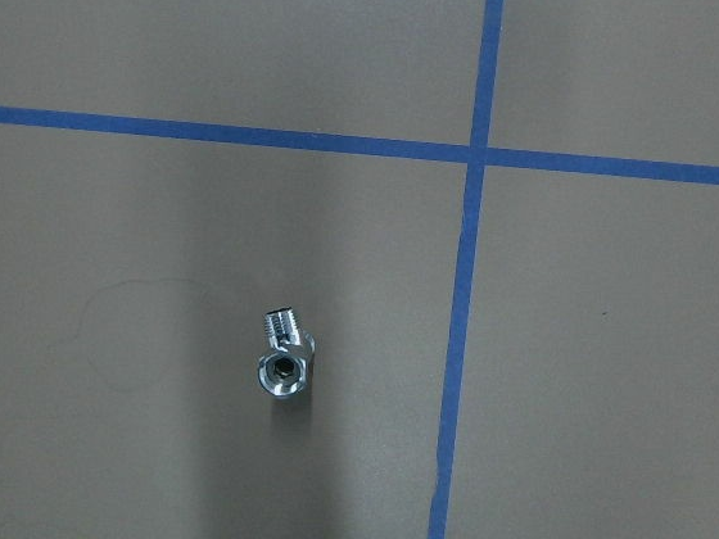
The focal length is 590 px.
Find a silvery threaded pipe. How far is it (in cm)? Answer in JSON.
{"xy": [285, 368], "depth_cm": 31.9}
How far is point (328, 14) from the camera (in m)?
0.344
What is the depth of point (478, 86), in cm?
34.0
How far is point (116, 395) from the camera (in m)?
0.366
